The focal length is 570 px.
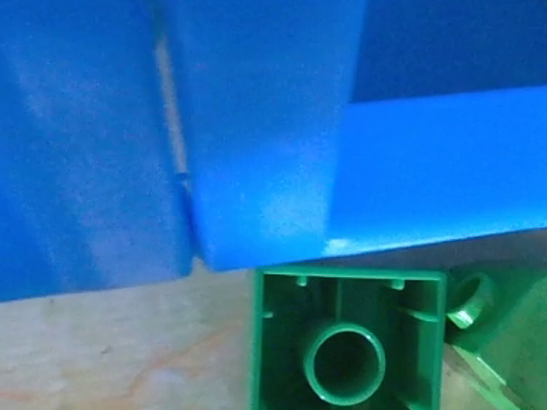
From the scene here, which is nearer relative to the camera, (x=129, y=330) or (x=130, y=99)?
(x=130, y=99)

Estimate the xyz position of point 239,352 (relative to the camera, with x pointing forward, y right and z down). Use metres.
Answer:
(0.111, -0.007, 0.029)

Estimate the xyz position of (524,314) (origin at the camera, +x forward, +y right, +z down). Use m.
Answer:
(0.085, 0.039, 0.017)

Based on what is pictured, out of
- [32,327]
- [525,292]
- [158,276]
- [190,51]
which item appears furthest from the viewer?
[32,327]

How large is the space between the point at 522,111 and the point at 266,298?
4.8cm

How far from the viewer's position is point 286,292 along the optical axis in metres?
0.09

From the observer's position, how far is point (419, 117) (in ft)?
0.19

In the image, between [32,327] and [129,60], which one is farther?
[32,327]

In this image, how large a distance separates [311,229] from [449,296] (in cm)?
5.3

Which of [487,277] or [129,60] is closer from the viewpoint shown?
[129,60]

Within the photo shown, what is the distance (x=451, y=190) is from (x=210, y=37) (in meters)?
0.04

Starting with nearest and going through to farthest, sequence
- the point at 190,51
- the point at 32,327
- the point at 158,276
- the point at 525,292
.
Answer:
the point at 190,51
the point at 158,276
the point at 525,292
the point at 32,327

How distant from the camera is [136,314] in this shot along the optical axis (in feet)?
0.36

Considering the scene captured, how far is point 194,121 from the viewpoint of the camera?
37 millimetres

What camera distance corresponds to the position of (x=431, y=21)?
11.6 centimetres

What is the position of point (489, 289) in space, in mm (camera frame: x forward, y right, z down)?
(89, 34, 14)

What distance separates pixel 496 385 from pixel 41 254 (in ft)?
0.24

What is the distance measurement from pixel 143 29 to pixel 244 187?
1.5 cm

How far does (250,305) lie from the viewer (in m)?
0.11

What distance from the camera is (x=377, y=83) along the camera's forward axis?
11.3 cm

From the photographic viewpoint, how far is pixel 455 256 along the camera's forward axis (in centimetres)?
11.7

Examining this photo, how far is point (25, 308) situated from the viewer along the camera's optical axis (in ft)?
0.35
